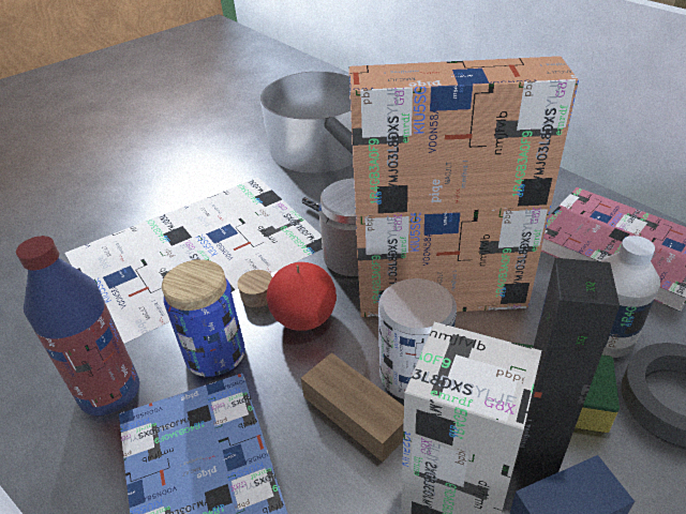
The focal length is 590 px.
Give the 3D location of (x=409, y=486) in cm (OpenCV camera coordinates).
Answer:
(5.1, 17.6, 45.0)

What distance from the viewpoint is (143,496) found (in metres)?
0.519

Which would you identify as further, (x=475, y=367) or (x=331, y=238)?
(x=331, y=238)

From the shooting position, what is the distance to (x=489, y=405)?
364mm

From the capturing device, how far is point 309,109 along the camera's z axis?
1040mm

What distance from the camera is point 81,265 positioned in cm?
79.6

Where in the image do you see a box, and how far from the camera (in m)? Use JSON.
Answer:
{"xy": [457, 174], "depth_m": 0.568}

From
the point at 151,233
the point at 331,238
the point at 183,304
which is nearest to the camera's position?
the point at 183,304

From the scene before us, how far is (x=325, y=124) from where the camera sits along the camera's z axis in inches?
34.44

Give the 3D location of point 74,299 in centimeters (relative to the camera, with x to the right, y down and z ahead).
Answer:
(-23.6, 3.7, 52.7)

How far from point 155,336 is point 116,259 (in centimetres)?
16.5

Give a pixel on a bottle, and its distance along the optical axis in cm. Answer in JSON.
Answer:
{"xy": [76, 330], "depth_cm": 53.7}

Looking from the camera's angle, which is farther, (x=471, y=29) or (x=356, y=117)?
(x=471, y=29)

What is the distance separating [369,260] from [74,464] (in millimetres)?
351

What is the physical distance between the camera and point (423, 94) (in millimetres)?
513

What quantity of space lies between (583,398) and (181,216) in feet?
2.006

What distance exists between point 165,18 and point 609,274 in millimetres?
1327

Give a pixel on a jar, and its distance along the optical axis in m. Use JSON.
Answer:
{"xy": [204, 317], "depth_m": 0.579}

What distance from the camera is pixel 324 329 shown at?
687 millimetres

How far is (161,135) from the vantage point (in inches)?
41.41
